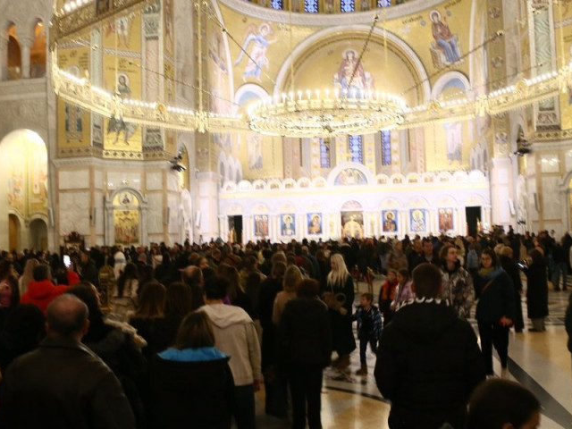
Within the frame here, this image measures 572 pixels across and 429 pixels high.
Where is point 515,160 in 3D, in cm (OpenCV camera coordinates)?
(951, -224, 2515)

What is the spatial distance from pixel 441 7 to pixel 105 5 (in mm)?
31376

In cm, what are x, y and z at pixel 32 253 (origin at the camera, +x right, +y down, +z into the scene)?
(-586, 90, 1413)

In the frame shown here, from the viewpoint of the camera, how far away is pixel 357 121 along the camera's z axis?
18075 mm

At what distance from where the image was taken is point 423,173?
30861 mm

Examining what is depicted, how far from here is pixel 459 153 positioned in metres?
36.5

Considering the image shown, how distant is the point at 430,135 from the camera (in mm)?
37235

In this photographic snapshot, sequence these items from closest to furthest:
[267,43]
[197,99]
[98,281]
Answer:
[98,281], [197,99], [267,43]

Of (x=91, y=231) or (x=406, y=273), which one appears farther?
(x=91, y=231)

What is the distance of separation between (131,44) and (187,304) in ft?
67.7

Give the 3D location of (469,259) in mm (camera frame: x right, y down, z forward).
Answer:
(3905, 959, 12903)

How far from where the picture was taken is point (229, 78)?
35.8 metres

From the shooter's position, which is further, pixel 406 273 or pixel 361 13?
pixel 361 13

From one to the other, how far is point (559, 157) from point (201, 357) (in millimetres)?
19604

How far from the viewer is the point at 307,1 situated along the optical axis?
38.8m

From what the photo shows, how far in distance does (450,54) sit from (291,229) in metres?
14.9

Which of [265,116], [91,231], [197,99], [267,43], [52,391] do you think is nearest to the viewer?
[52,391]

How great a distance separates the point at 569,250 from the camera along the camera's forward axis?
14728 millimetres

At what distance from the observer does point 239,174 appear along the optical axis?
119ft

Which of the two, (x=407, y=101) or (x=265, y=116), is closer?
(x=265, y=116)

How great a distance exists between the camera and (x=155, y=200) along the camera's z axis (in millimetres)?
22904

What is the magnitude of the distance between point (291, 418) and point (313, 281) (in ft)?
5.44

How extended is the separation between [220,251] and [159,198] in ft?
34.5
